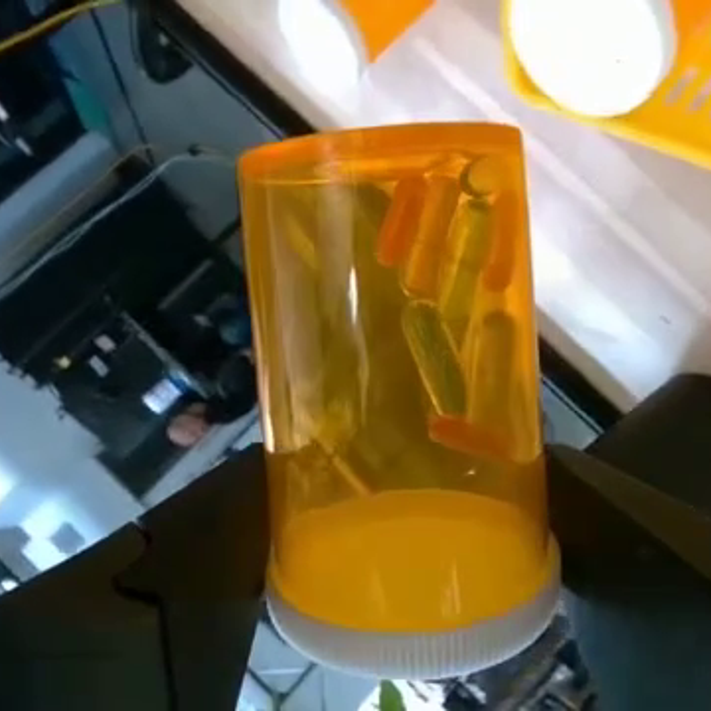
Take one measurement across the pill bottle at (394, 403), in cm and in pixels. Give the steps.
Actual size ≈ 3.8 cm
Edge pixels: (263, 412), (539, 394)
Apparent size = √((539 − 263)² + (412 − 394)²) = 277 px
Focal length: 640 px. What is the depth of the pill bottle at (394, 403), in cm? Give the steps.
Distance = focal length × actual size ÷ apparent size = 640 × 3.8 ÷ 277 = 8.8 cm
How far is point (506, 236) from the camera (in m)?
0.082
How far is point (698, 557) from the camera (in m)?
0.066
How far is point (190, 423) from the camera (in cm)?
337.0
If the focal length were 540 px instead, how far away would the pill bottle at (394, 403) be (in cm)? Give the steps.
Distance = focal length × actual size ÷ apparent size = 540 × 3.8 ÷ 277 = 7.4 cm
